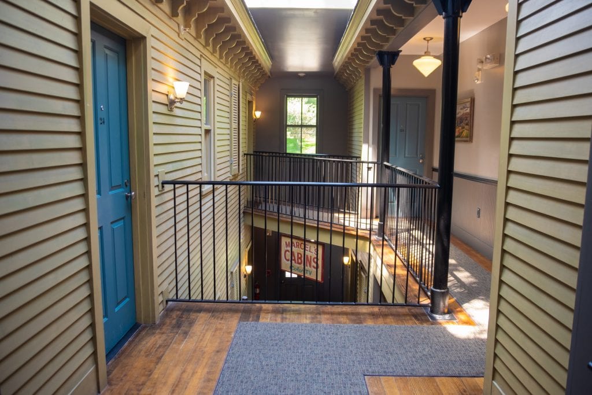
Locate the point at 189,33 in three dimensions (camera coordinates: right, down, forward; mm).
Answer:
(-1113, -1707, 4555)

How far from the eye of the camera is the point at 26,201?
174cm

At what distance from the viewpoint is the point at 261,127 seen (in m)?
10.8

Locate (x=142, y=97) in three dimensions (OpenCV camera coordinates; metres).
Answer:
(-1.07, -0.70, 3.05)

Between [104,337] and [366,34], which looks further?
[366,34]

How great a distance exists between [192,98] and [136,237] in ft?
6.80

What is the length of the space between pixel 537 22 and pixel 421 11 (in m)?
2.58

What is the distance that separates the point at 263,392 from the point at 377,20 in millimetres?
4331

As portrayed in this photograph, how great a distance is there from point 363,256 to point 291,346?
19.6 ft

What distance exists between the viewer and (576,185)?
164cm

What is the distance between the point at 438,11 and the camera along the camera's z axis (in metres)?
3.34

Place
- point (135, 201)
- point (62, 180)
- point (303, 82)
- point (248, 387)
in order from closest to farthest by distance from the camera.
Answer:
point (62, 180)
point (248, 387)
point (135, 201)
point (303, 82)

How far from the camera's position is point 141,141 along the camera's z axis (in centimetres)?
307

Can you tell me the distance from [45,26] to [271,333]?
2.26m

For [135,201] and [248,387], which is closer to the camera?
[248,387]

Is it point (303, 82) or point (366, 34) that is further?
point (303, 82)

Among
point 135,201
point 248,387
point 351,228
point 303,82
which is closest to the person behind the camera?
point 248,387

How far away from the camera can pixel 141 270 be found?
3211 mm

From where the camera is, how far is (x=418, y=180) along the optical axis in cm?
411

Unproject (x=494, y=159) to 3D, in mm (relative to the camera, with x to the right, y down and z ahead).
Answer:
(2486, -479, 5480)

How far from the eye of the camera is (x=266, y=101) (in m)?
10.8

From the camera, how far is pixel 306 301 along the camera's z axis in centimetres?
366

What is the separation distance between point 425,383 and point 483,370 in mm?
422
